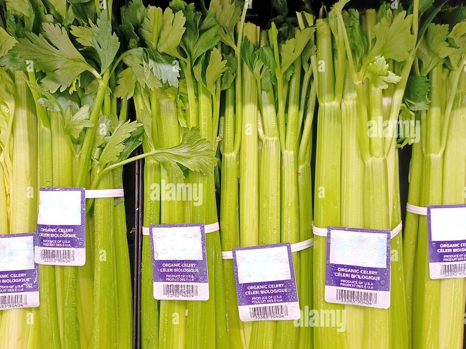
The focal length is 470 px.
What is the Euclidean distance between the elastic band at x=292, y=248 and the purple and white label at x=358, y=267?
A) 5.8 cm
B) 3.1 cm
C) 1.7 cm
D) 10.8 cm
A
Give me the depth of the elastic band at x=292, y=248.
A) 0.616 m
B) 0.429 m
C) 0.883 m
B
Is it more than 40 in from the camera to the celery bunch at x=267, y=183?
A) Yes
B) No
B
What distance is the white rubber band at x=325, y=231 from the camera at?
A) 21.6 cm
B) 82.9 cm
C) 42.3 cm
C
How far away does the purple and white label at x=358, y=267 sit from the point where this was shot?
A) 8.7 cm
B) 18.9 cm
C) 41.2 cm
C
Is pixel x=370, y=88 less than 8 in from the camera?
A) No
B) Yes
A
